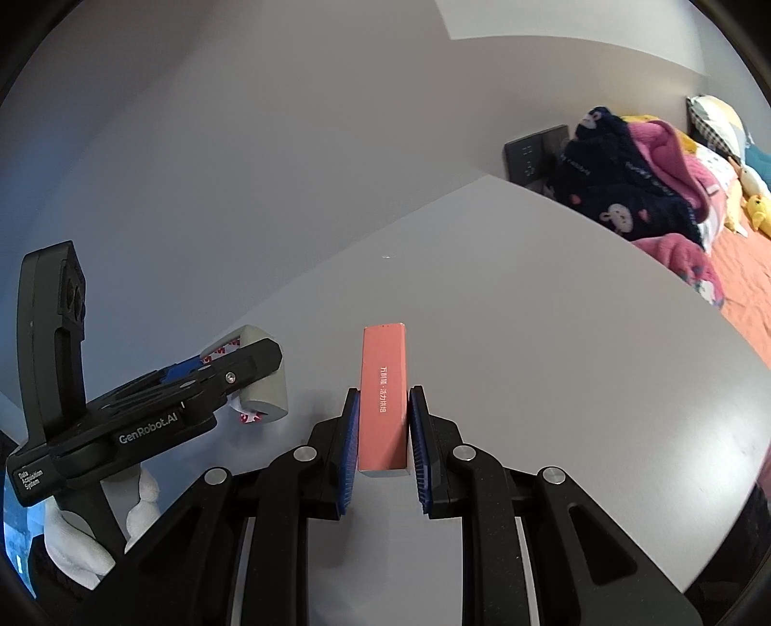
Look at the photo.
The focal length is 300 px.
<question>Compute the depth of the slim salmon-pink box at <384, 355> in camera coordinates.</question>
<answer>Maybe 12.5 centimetres.</answer>
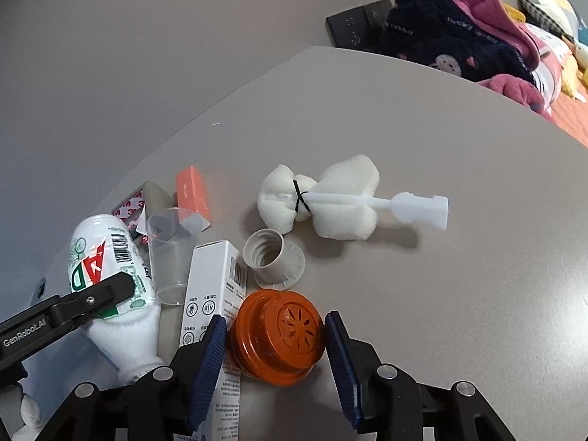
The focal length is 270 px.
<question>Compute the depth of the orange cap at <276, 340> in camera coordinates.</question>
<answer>Maybe 10.3 centimetres.</answer>
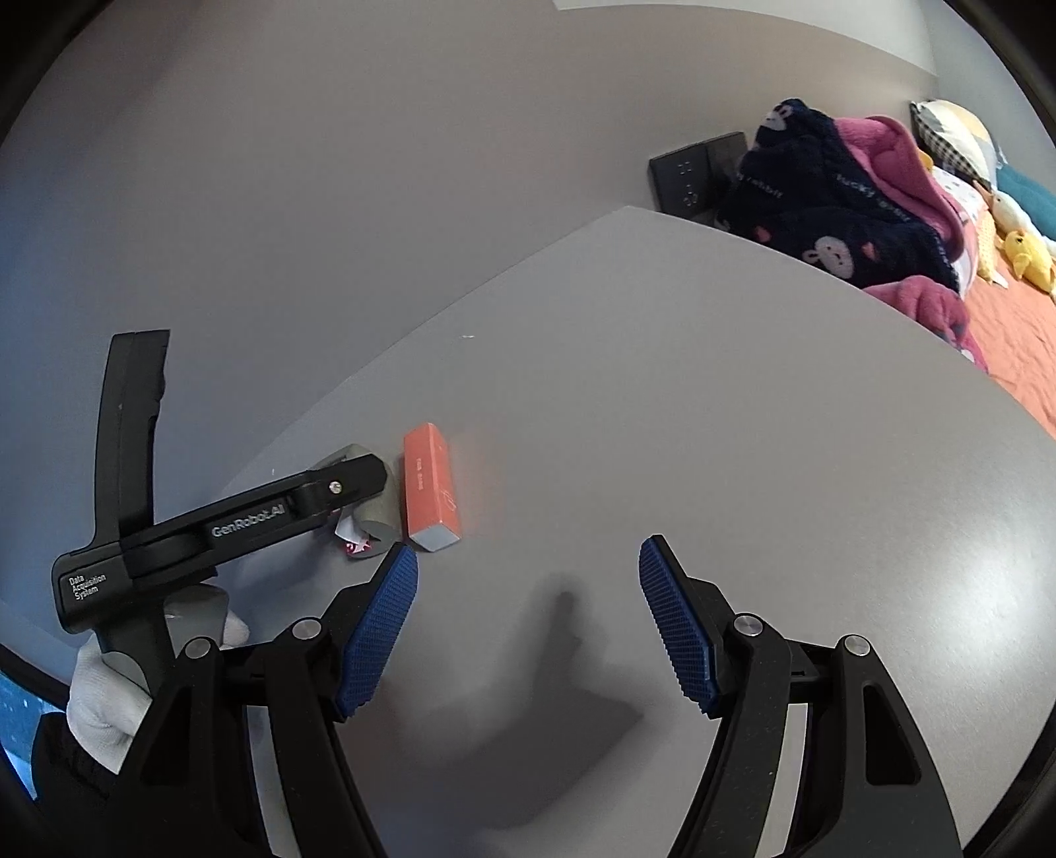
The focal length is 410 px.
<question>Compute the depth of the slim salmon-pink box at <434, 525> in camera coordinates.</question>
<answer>Maybe 17.4 centimetres.</answer>
